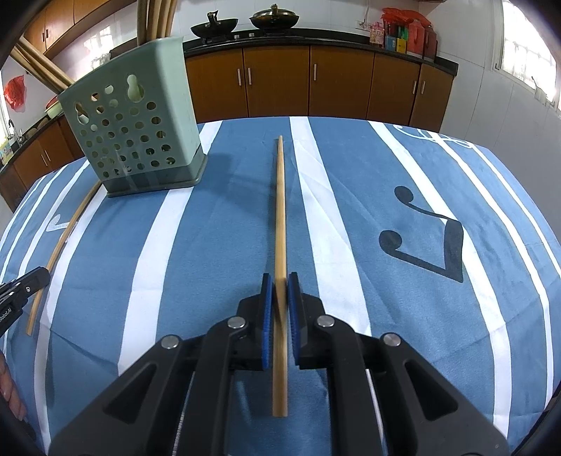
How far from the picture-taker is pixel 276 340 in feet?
0.33

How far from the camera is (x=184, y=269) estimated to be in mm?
138

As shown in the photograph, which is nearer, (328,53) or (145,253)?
(145,253)

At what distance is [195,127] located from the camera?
0.622 feet

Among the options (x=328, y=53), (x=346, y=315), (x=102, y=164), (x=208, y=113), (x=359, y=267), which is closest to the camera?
(x=346, y=315)

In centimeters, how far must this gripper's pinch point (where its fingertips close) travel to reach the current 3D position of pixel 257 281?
1.6

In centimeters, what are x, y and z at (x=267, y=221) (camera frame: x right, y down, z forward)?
(-0.9, -0.6, 16.5)

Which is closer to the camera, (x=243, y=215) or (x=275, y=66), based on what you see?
(x=243, y=215)

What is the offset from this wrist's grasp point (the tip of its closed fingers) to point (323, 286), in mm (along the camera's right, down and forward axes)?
(26, -1, 0)

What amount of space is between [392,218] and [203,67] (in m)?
1.29

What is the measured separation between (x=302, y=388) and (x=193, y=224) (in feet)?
0.46

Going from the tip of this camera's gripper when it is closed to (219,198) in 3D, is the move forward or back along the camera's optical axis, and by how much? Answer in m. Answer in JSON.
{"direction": "forward", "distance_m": 0.054}

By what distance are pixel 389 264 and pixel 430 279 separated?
0.119ft

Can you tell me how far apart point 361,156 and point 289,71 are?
1129 millimetres

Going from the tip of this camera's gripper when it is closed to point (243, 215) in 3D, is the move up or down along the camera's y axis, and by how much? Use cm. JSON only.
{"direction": "up", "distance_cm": 4.7}

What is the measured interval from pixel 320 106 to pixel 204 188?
1287 mm

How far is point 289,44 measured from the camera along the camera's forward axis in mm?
867

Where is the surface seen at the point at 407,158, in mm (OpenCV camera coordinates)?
(165, -90, 233)

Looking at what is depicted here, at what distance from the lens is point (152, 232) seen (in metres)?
0.16

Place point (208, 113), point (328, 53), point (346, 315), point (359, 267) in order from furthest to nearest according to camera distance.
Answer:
1. point (208, 113)
2. point (328, 53)
3. point (359, 267)
4. point (346, 315)

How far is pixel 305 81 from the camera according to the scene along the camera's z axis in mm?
1056

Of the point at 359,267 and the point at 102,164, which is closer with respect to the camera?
the point at 359,267

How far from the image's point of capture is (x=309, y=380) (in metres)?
0.09

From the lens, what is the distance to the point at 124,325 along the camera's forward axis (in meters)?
0.11

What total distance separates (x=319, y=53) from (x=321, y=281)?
1319 mm

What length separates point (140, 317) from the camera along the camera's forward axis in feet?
0.37

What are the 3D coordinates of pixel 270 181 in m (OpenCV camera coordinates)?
(-0.009, -0.044, 0.197)
